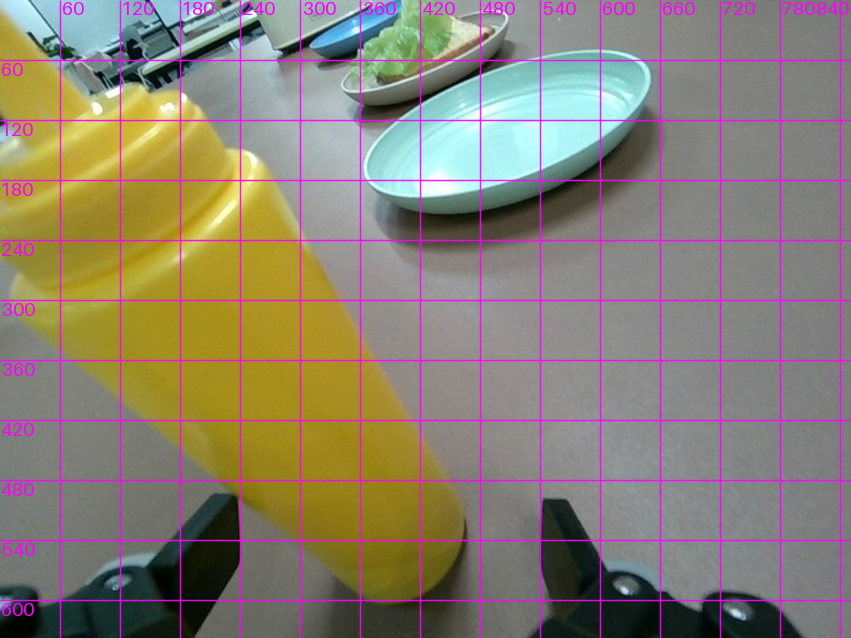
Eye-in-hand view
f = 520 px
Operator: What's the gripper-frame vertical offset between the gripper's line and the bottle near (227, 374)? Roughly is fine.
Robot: 0.06m up
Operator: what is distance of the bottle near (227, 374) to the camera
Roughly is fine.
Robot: 0.08m
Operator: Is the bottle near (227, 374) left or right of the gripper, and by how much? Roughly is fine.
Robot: 0.02m to the left
